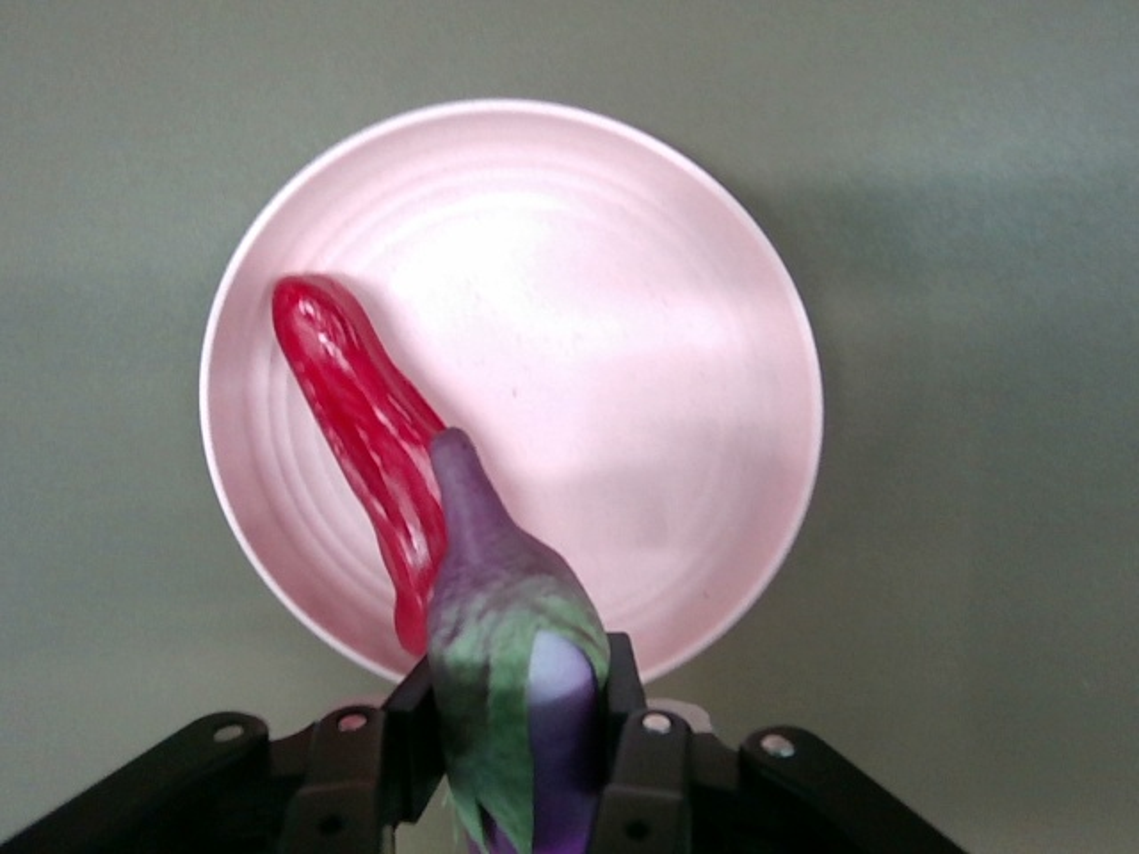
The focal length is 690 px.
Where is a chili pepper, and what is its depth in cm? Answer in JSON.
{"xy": [378, 422], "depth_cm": 21.9}
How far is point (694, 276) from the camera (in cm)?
22.1
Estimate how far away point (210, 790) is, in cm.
9.9
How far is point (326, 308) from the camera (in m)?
0.214
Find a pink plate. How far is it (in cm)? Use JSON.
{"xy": [588, 306], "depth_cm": 22.8}
